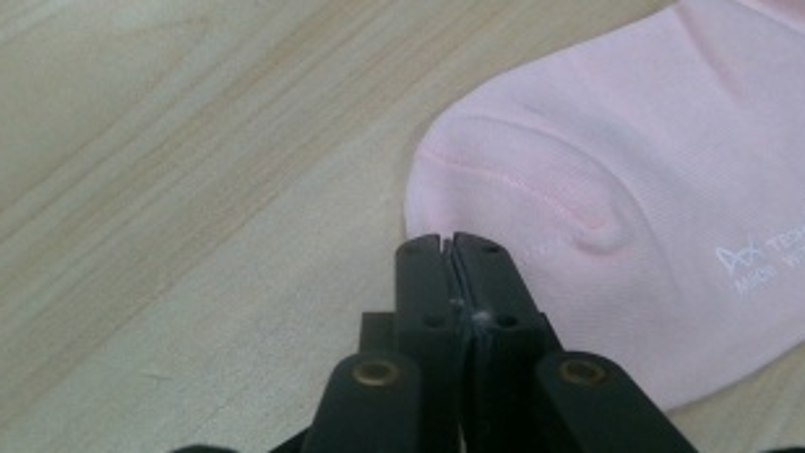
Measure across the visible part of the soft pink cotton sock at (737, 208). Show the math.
Real span ≈ 8.7 cm
Edges: (644, 20), (803, 339)
Span in the image = √((803 − 644)² + (339 − 20)²) = 356 px
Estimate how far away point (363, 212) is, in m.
0.123
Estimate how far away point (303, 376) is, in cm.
10.9
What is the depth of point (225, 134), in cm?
12.7
